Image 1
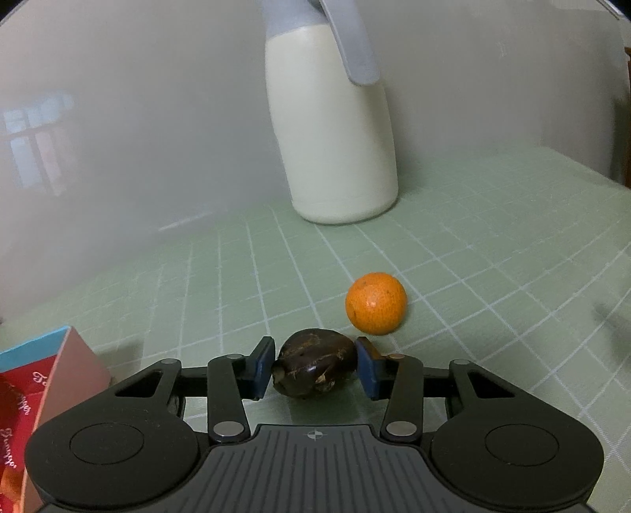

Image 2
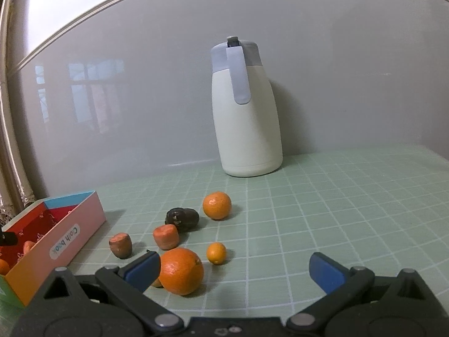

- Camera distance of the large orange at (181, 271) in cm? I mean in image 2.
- 17.6 cm
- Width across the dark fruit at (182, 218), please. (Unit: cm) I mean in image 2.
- 4.3 cm
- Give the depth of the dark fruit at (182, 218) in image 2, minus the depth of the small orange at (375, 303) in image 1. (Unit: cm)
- 11.2 cm
